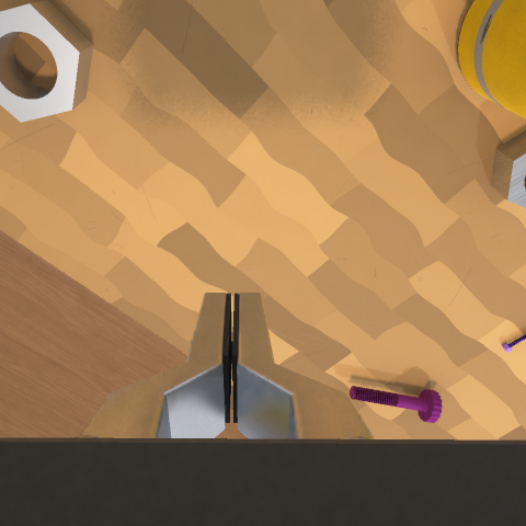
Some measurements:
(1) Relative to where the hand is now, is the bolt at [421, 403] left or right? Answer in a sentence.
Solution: Measured against the claw, the bolt at [421, 403] lies right.
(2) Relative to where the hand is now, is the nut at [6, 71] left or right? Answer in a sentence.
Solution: Measured against the claw, the nut at [6, 71] lies left.
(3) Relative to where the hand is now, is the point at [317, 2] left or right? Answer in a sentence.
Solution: Measured against the claw, the point at [317, 2] lies right.
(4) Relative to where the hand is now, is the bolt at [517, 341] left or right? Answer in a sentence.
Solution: Measured against the claw, the bolt at [517, 341] lies right.
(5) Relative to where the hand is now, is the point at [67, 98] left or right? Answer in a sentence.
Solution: Measured against the claw, the point at [67, 98] lies left.
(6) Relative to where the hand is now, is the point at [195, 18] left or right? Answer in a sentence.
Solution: Measured against the claw, the point at [195, 18] lies left.
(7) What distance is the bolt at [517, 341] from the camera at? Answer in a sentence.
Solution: Seen from the camera, the bolt at [517, 341] lies at a depth of 278 millimeters.
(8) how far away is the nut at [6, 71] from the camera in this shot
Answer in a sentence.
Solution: From the viewpoint of this photo, the nut at [6, 71] is 195 millimeters away.
